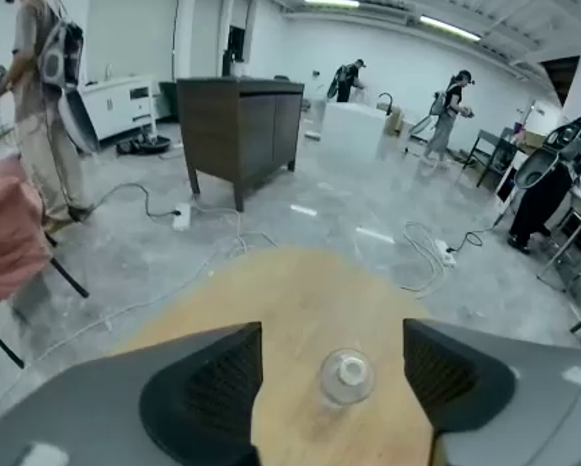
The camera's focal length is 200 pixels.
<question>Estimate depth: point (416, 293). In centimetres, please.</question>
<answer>Around 88.9 centimetres.</answer>
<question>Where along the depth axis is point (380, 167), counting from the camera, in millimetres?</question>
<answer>Maybe 2227 millimetres.</answer>
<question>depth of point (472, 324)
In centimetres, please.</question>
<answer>Approximately 72.0 centimetres.</answer>
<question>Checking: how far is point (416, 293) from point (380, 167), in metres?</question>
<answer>Just about 1.811 metres.</answer>
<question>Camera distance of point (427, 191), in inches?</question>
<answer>Somewhere near 73.5 inches.</answer>
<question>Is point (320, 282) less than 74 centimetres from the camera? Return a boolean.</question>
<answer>true</answer>
